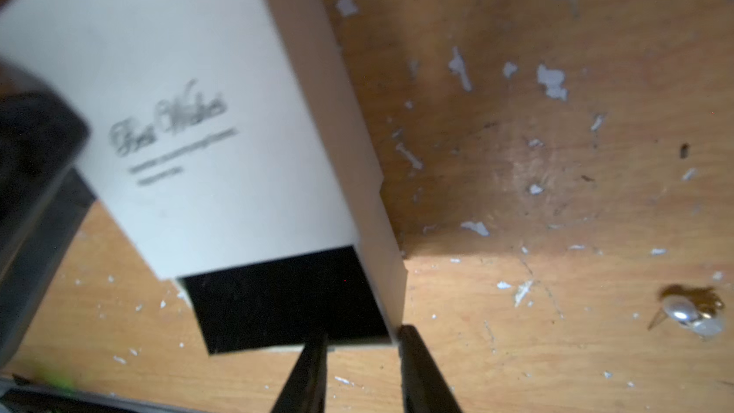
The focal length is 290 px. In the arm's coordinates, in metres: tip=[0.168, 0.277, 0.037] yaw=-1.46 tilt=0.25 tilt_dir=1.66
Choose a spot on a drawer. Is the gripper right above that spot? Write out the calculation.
Drawer: pixel (284, 302)
Where the gripper would land: (367, 346)
Error right in the image ~ -0.027 m
Error up in the image ~ 0.012 m
Image right, in the arm's axes = (cos(yaw), sin(yaw)) = (cos(-1.46), sin(-1.46)) = (0.111, -0.994)
Image up, in the arm's axes = (-sin(yaw), cos(yaw)) = (0.994, 0.111)
Move = error right * image right + error up * image up = -0.027 * (0.111, -0.994) + 0.012 * (0.994, 0.111) = (0.009, 0.028) m
Goal = tip + move = (0.168, 0.277) + (0.009, 0.028) = (0.177, 0.305) m
Length of the move = sqrt(0.009**2 + 0.028**2) = 0.029 m
Lined up (within 0.02 m)? 0.029 >= 0.02, so no
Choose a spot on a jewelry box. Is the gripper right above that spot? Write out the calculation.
Jewelry box: pixel (186, 97)
Where the gripper would land: (367, 346)
Error right in the image ~ -0.042 m
Error up in the image ~ 0.073 m
Image right, in the arm's axes = (cos(yaw), sin(yaw)) = (cos(-1.46), sin(-1.46)) = (0.111, -0.994)
Image up, in the arm's axes = (-sin(yaw), cos(yaw)) = (0.994, 0.111)
Move = error right * image right + error up * image up = -0.042 * (0.111, -0.994) + 0.073 * (0.994, 0.111) = (0.068, 0.050) m
Goal = tip + move = (0.168, 0.277) + (0.068, 0.050) = (0.236, 0.327) m
Length of the move = sqrt(0.068**2 + 0.050**2) = 0.084 m
Lined up (within 0.02 m)? 0.084 >= 0.02, so no
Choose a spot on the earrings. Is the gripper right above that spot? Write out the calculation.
Earrings: pixel (691, 312)
Where the gripper would land: (367, 346)
Error right in the image ~ 0.100 m
Error up in the image ~ 0.010 m
Image right, in the arm's axes = (cos(yaw), sin(yaw)) = (cos(-1.46), sin(-1.46)) = (0.111, -0.994)
Image up, in the arm's axes = (-sin(yaw), cos(yaw)) = (0.994, 0.111)
Move = error right * image right + error up * image up = 0.100 * (0.111, -0.994) + 0.010 * (0.994, 0.111) = (0.021, -0.098) m
Goal = tip + move = (0.168, 0.277) + (0.021, -0.098) = (0.189, 0.179) m
Length of the move = sqrt(0.021**2 + (-0.098)**2) = 0.100 m
Lined up (within 0.02 m)? 0.100 >= 0.02, so no
